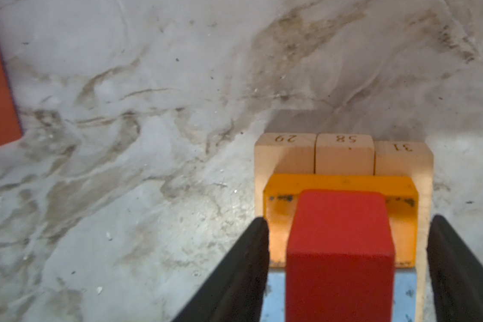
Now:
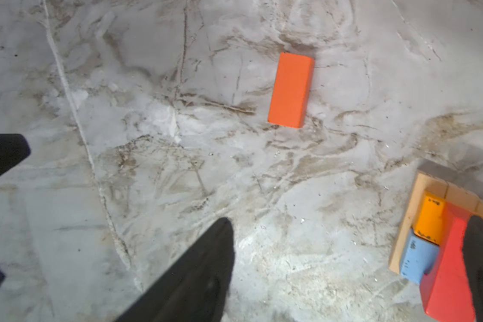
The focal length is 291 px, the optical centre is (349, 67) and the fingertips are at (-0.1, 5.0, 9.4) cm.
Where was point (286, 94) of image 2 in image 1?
out of view
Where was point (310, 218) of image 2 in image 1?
[110, 280]
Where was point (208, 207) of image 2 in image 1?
out of view
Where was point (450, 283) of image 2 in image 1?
out of view
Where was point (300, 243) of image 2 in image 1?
out of view
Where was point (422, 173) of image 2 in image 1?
[268, 141]
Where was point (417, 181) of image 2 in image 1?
[258, 162]
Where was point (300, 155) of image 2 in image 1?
[45, 188]
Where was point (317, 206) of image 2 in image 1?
[114, 259]
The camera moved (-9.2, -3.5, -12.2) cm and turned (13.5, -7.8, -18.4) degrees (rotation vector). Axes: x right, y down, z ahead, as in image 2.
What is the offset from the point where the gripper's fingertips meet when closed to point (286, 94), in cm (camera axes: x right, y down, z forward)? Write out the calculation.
In image 1: out of view, so can't triangulate
Estimated depth ≈ 25.6 cm
Right of the camera ≈ -5.5 cm
Down from the camera ≈ 2.2 cm
From the fingertips = (right, down, depth) - fingertips = (-5.5, 2.2, 25.6) - (-0.1, 5.0, 9.4) = (-5.4, -2.8, 16.2) cm
Between the fingers? no
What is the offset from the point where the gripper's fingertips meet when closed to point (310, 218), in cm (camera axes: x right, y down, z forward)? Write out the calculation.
In image 1: (110, 280)
Lens distortion: small
With the camera's turn undone = (110, 280) rotated by (-13.5, 7.8, 18.4) degrees = (68, 276)
Disparity in x = 68 - 310 = -242 px
Pixels from centre = 68 - 349 = -281 px
Depth = (focal length · move right - pixels from centre · move ahead) / disparity = (291 · (-9.2) - (-281) · (-12.2)) / (-242) = (-2677.2 - 3428.2) / (-242) = -6105.4 / (-242) = 25.2 cm
Right of the camera ≈ -3.4 cm
Down from the camera ≈ 12.3 cm
From the fingertips = (right, down, depth) - fingertips = (-3.4, 12.3, 25.2) - (-0.1, 5.0, 9.4) = (-3.3, 7.3, 15.8) cm
Between the fingers? no
